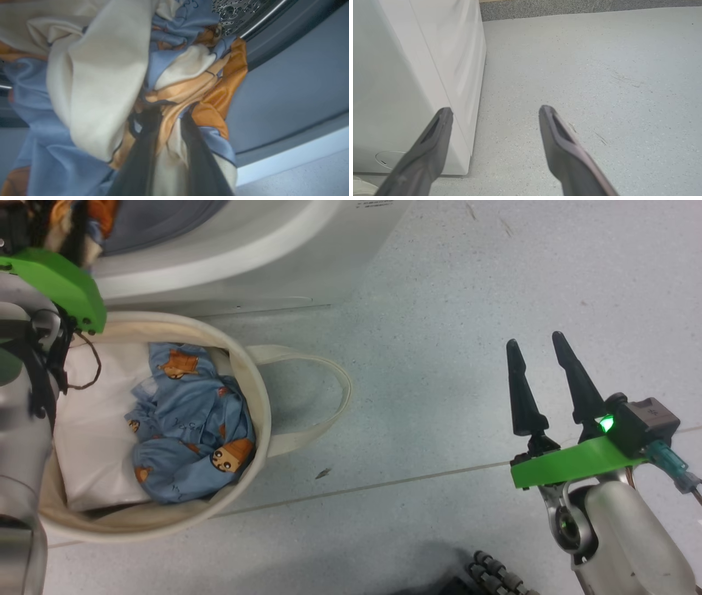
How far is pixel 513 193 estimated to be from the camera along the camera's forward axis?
1.471ft

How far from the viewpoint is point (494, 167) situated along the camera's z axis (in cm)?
48.0

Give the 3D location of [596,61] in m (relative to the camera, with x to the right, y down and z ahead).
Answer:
(0.211, -0.114, 0.706)

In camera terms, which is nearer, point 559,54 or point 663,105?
point 663,105

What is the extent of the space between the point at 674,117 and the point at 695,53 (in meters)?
0.284

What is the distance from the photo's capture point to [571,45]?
0.758 metres

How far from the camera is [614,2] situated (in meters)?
0.856

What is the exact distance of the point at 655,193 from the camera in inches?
18.06

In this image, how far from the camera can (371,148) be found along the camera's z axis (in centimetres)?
33.7

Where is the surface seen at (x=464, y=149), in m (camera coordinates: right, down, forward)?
(-0.121, 0.098, 0.415)

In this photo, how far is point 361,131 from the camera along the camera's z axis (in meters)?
0.297

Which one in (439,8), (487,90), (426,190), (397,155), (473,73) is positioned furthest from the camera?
(487,90)

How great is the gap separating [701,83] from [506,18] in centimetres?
64.8

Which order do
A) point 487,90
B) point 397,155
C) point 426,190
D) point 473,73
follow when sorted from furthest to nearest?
1. point 487,90
2. point 473,73
3. point 397,155
4. point 426,190

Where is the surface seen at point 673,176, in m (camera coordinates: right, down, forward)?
(0.286, 0.154, 0.481)

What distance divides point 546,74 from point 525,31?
0.238m

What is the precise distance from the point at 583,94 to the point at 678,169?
251 mm

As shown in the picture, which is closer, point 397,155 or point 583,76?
point 397,155

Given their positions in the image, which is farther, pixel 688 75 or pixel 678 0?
pixel 678 0

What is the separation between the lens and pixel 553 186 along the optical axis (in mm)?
460

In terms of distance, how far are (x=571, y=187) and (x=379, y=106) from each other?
0.266 m

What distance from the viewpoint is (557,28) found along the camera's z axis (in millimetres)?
823

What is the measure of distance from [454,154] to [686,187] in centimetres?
44.4
